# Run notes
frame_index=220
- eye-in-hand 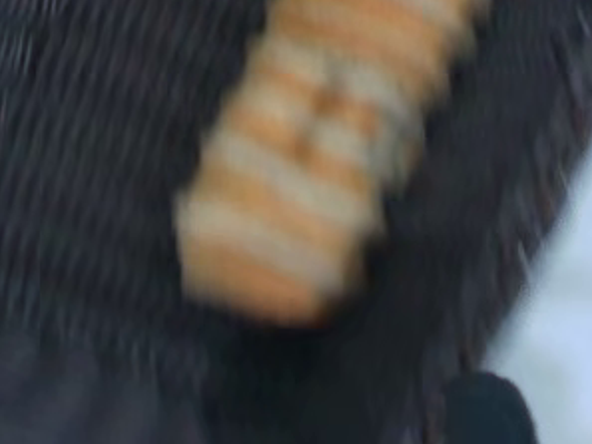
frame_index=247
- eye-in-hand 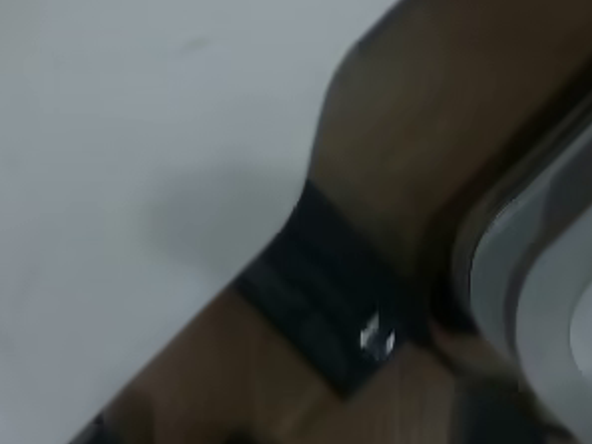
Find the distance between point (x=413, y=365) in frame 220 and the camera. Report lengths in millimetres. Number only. 325
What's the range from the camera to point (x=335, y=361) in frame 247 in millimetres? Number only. 1153
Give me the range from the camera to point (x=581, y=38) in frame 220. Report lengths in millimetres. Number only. 320
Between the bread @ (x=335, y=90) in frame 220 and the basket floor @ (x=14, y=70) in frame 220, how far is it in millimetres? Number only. 115
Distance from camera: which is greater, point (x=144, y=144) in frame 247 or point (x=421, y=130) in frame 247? point (x=421, y=130) in frame 247
